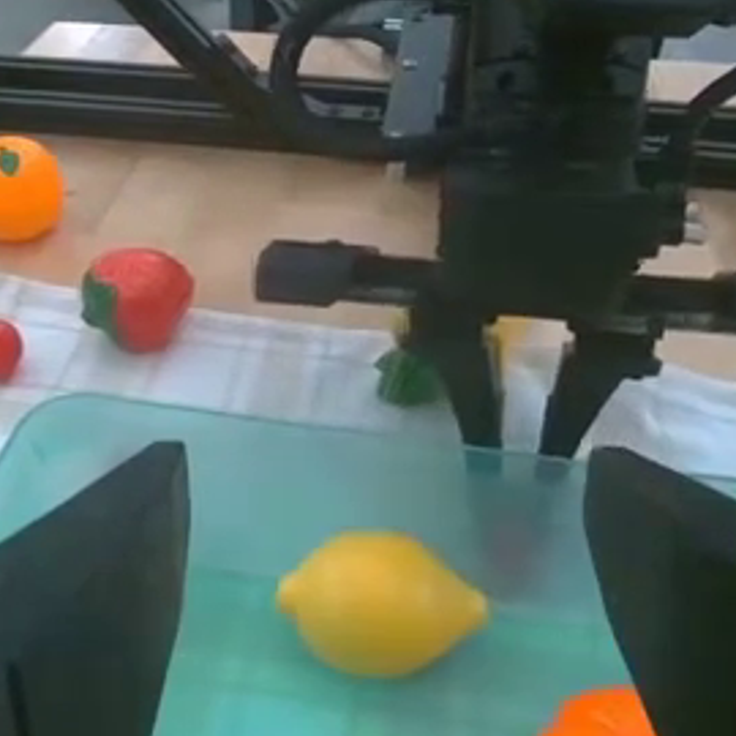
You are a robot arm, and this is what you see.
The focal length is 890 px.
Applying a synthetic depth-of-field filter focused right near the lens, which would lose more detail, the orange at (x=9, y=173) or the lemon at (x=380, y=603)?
the orange

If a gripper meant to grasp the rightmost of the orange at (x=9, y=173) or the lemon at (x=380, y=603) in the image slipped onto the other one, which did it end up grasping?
the orange

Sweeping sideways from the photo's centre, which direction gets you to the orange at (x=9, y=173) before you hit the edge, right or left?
left

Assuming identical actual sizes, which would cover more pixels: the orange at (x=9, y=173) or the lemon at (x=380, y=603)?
the lemon

